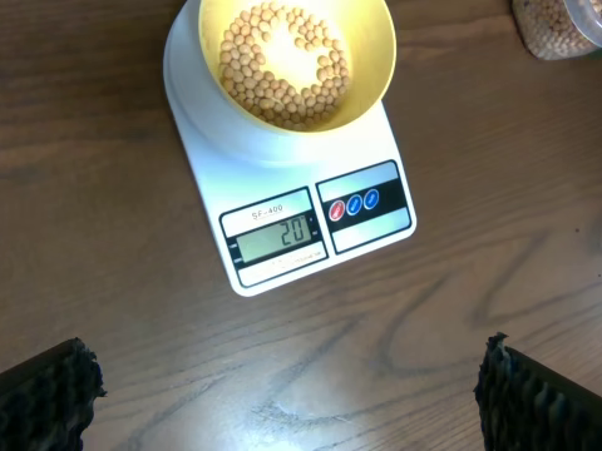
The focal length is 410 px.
- How far does the hand need to go straight ahead to be even with the display? (in millimeters) Roughly is fine.
- 187 millimetres
- Tell me which way, left or right, the TCP should go for the scale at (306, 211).
- Right
- Along the gripper's forward direction, how far do the fingertips have left to the scale? (in millimeters) Roughly is fine.
- 199 millimetres
